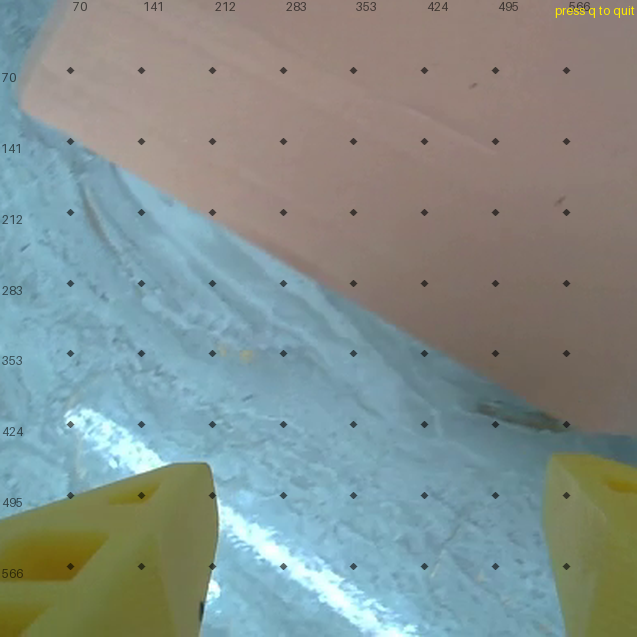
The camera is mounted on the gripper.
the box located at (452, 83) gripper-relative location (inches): right: 0.6; up: 1.8; forward: 2.4
